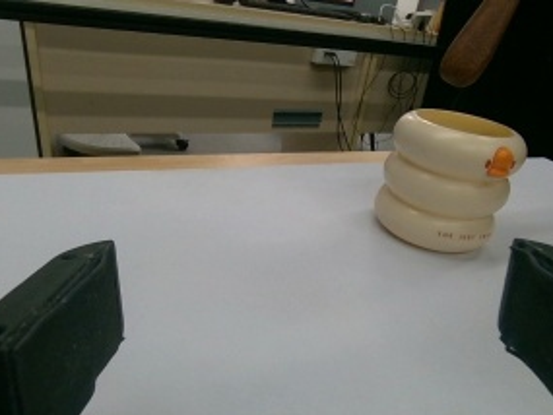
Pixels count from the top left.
Input: will need to grip the cup, how wide is it
(A) 5.0 cm
(B) 2.6 cm
(C) 19.4 cm
(D) 9.9 cm
Output: D
Input: What is the distance between the camera and the cup?
(A) 106.5 cm
(B) 31.9 cm
(C) 47.7 cm
(D) 71.3 cm
Output: B
